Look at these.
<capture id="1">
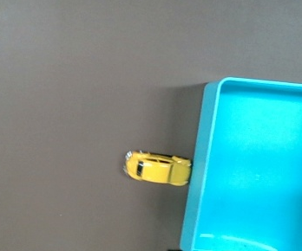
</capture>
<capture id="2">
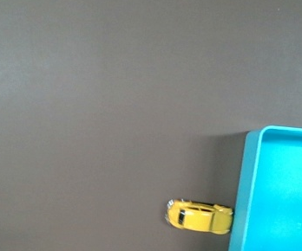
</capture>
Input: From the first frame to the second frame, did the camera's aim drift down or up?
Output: Up
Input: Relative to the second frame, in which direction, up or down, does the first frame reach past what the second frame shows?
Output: Down
